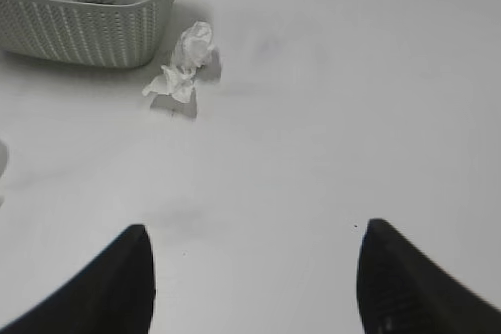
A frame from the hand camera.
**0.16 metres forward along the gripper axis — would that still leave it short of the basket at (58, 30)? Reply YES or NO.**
YES

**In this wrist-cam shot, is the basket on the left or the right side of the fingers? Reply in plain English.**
Left!

